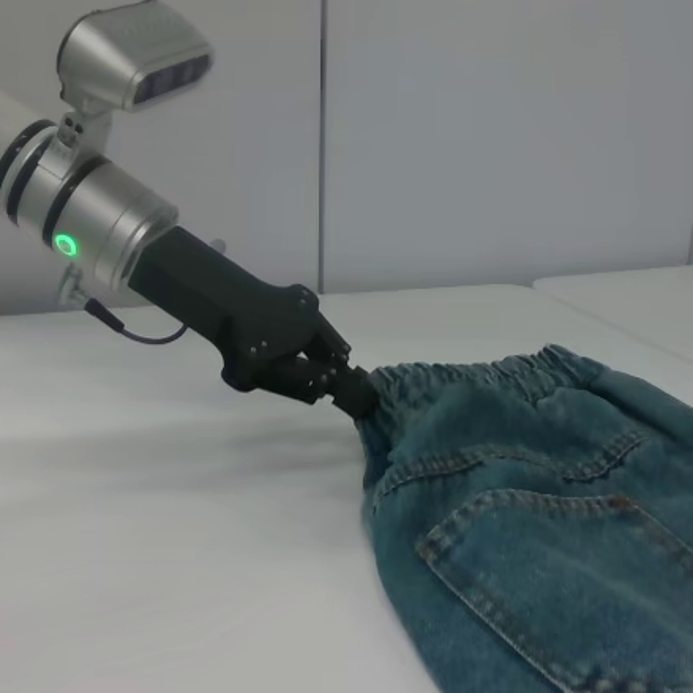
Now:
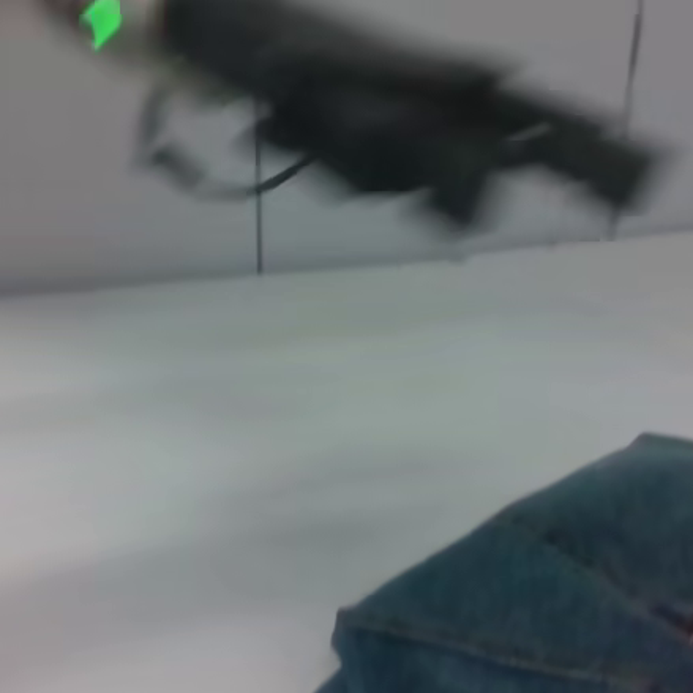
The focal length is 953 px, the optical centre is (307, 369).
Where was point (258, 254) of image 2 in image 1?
[318, 273]
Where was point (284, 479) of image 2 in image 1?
[338, 519]
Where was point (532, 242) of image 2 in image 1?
[606, 265]
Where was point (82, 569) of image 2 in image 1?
[124, 612]
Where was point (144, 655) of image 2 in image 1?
out of view
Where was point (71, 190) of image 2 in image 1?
hidden
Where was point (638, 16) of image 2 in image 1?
out of view
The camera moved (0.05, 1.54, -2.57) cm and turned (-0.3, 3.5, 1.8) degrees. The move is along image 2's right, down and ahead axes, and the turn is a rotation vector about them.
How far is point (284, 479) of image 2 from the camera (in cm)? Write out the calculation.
Match in image 1: (338, 519)
Lens distortion: small
With the camera's turn undone = (338, 519) rotated by (0.3, -3.5, -1.8) degrees = (284, 514)
Shift in y = 514 - 479 = 35 px
Pixels from centre = 514 - 369 = 145 px
Depth = (focal length * move down - pixels from centre * move ahead) / shift = (953 * 1.54 - 145 * (-2.57)) / 35 = (1467.62 - (-372.65)) / 35 = 1840.27 / 35 = 52.6 cm
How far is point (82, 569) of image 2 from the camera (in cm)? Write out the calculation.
Match in image 1: (124, 612)
Lens distortion: small
With the camera's turn undone = (124, 612) rotated by (0.3, -3.5, -1.8) degrees = (71, 617)
Shift in y = 617 - 569 = 48 px
Pixels from centre = 617 - 369 = 248 px
Depth = (focal length * move down - pixels from centre * move ahead) / shift = (953 * 1.54 - 248 * (-2.57)) / 48 = (1467.62 - (-637.36)) / 48 = 2104.98 / 48 = 43.9 cm
